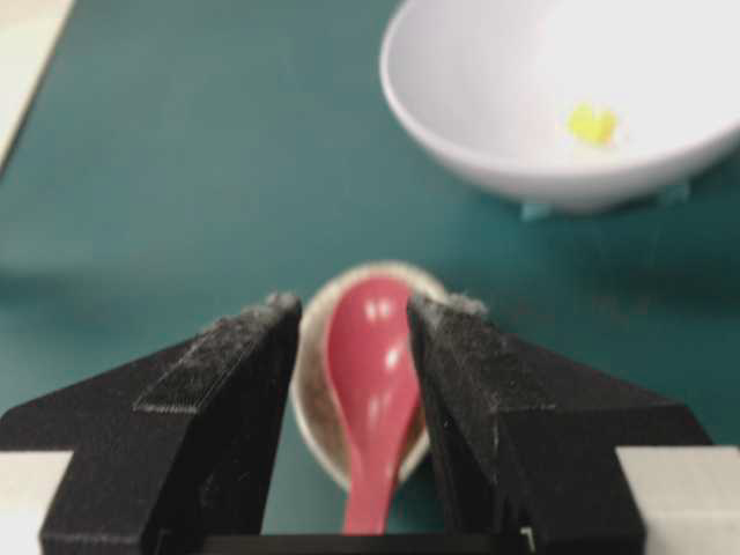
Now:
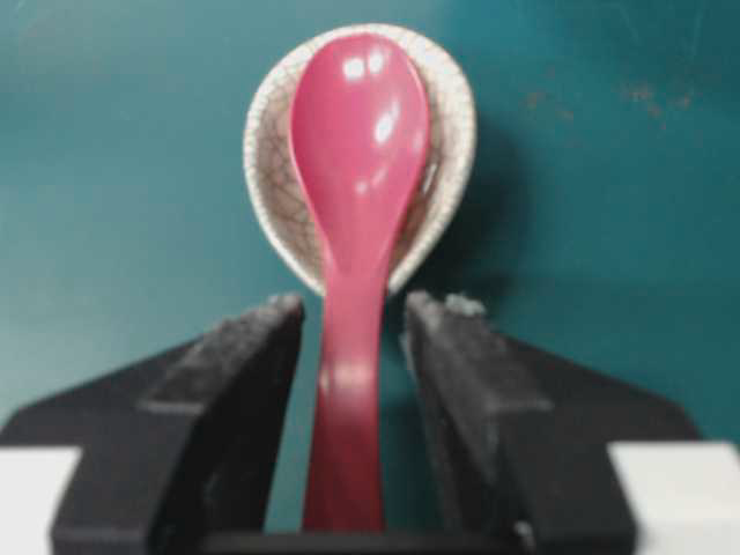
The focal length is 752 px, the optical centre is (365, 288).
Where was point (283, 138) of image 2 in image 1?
[321, 354]
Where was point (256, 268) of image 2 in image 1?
[303, 454]
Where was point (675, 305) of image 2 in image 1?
hidden
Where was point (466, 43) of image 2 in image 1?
[470, 261]
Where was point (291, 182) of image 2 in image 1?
[326, 388]
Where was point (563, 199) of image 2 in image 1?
hidden
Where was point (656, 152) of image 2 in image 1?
[617, 355]
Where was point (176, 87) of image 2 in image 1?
[246, 301]
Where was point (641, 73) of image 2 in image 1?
[607, 286]
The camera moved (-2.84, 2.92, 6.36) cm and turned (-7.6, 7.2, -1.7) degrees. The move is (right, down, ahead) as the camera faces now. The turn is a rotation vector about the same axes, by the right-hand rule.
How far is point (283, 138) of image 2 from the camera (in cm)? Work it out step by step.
In image 1: (321, 354)
Lens distortion: small
Without the rotation = (321, 354) rotated by (7.6, -7.2, 1.7) degrees = (225, 251)
Parallax in y = 251 - 138 = 113 px
Pixels from centre = 251 - 288 = -37 px
Depth = (focal length · move down - pixels from centre · move ahead) / parallax = (752 · 2.92 - (-37) · 6.36) / 113 = (2195.84 - (-235.32)) / 113 = 2431.16 / 113 = 21.5 cm
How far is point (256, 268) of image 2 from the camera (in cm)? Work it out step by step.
In image 1: (303, 454)
Lens distortion: small
Without the rotation = (303, 454) rotated by (7.6, -7.2, 1.7) degrees = (205, 350)
Parallax in y = 350 - 268 = 82 px
Pixels from centre = 350 - 288 = 62 px
Depth = (focal length · move down - pixels from centre · move ahead) / parallax = (752 · 2.92 - 62 · 6.36) / 82 = (2195.84 - 394.32) / 82 = 1801.52 / 82 = 22.0 cm
